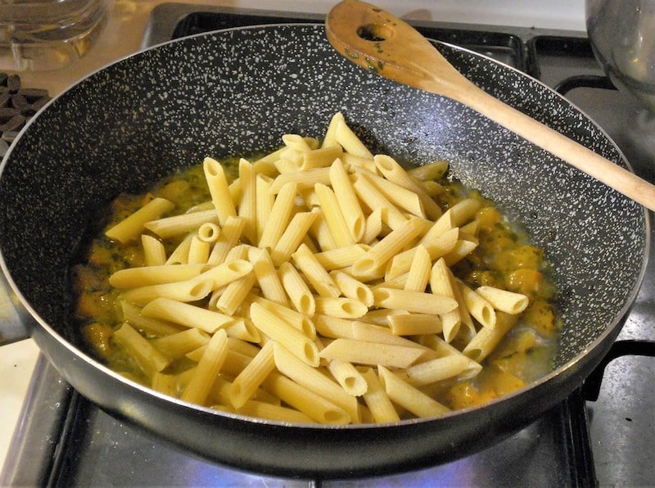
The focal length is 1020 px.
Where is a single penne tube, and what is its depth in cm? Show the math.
Pixel: (371, 353)
Edges: (320, 351), (420, 356)
Size in pixels = sqrt((420 - 320)^2 + (356 - 351)^2) = 100 px
Real size ≈ 4.5 cm
Depth = focal length * real size / size in pixels = 1020 * 4.5 / 100 = 45.9 cm
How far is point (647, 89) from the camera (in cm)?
55.2
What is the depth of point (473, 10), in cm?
65.2
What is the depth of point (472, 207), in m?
0.55
